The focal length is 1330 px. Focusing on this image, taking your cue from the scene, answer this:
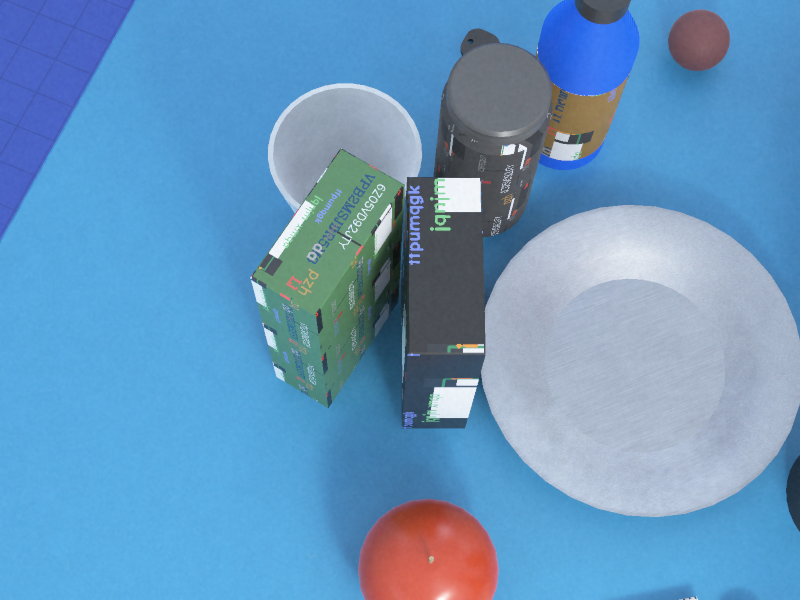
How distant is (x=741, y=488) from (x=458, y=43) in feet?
1.131

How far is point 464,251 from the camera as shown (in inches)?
26.39

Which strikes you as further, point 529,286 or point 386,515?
point 529,286

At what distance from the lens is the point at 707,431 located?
80.1cm

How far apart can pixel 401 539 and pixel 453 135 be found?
221 mm

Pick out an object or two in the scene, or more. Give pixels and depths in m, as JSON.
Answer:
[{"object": "box", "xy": [332, 277], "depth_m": 0.641}, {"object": "plate", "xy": [641, 361], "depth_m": 0.816}]

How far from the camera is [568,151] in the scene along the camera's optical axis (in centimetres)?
83.4

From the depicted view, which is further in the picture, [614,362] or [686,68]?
[686,68]

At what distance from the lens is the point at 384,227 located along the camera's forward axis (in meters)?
0.669

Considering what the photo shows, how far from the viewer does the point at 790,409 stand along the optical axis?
78.8 centimetres

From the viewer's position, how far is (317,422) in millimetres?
804

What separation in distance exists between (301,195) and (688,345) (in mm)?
260

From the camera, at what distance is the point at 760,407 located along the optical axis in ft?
2.616

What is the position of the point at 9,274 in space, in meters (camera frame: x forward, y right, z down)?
(0.831, -0.245, -0.016)

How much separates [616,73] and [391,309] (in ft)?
0.653

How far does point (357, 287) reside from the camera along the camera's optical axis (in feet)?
2.259

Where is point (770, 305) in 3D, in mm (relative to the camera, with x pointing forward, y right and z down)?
(812, 227, 3)

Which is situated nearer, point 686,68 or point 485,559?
point 485,559
